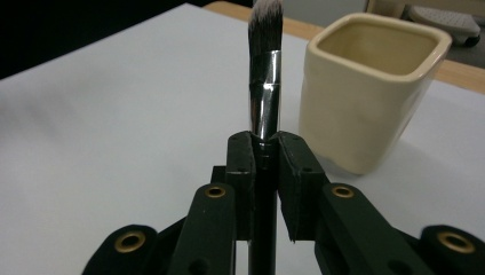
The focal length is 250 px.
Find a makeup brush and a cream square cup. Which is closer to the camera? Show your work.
Makeup brush: pixel (263, 103), depth ≈ 8.1 cm
Cream square cup: pixel (370, 87), depth ≈ 15.7 cm
Depths: 8.1 < 15.7
Closer to the camera: makeup brush
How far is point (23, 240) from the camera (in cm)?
21.4
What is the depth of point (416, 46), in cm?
19.1
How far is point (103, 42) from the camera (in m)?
0.48
